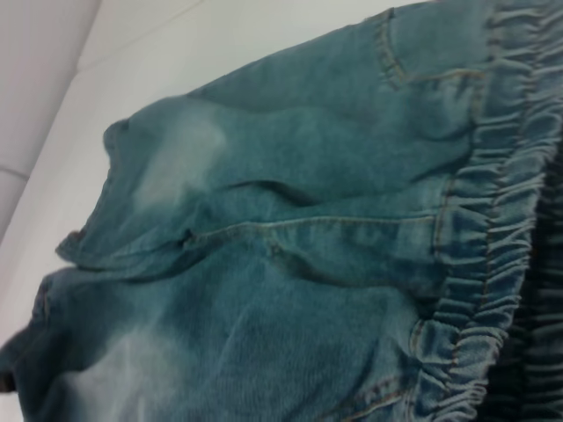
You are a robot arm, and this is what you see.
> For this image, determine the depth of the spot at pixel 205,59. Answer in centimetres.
53.7 cm.
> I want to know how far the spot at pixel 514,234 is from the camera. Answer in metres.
0.222 m.
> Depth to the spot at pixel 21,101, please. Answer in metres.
0.863 m.
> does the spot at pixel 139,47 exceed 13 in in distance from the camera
Yep.
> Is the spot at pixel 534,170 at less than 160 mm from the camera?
Nope.
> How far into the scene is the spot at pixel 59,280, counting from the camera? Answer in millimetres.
504 mm.
